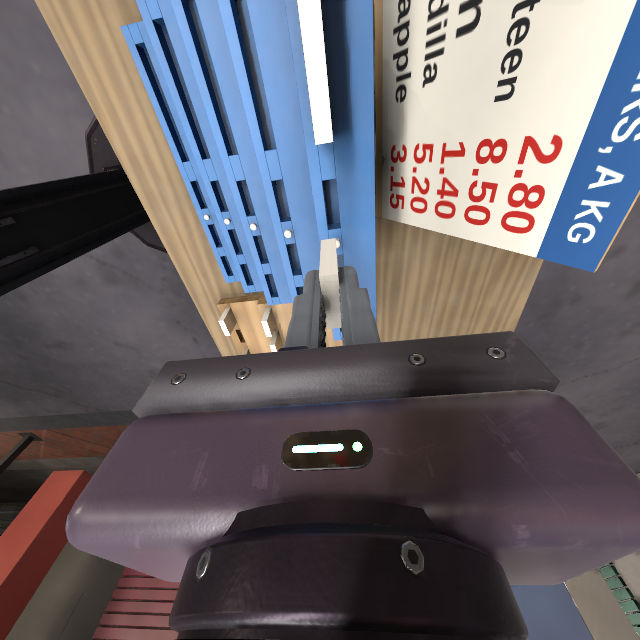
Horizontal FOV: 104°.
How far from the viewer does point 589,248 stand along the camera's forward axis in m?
0.198

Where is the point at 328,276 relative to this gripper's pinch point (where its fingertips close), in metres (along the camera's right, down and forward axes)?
(-0.003, 0.002, -0.030)

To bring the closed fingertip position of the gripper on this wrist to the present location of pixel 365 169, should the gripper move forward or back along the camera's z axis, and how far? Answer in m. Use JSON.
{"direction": "forward", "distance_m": 0.022}

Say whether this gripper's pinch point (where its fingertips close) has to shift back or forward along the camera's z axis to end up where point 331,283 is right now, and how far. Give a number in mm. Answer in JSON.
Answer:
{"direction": "back", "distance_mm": 27}

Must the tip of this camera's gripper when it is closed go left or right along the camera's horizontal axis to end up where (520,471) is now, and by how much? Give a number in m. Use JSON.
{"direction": "right", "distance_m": 0.028}

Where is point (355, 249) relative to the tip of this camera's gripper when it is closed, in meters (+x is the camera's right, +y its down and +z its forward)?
(0.024, -0.037, 0.059)

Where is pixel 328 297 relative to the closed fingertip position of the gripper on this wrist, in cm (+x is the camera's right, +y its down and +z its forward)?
(-0.3, 1.2, -2.2)

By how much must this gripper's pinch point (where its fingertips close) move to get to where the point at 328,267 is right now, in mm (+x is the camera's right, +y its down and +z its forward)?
(-3, -5, -23)

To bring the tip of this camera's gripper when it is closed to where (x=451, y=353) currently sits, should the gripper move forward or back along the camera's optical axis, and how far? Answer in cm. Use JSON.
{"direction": "back", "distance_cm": 9.2}

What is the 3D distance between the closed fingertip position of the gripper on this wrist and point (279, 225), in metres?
0.126

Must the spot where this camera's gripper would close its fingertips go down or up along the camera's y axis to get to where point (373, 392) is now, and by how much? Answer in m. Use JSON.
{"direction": "down", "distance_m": 0.043}

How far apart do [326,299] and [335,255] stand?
1.17 inches

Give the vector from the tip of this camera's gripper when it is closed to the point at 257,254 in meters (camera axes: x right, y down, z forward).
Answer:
(-0.087, -0.059, 0.159)

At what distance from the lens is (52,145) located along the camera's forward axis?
1033 mm

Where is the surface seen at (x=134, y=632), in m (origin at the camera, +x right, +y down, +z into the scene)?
(-1.862, 3.136, 2.520)

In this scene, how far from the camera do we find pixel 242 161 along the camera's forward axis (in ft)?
0.854

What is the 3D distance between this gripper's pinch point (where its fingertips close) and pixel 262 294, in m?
0.356

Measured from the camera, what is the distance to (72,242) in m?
0.612
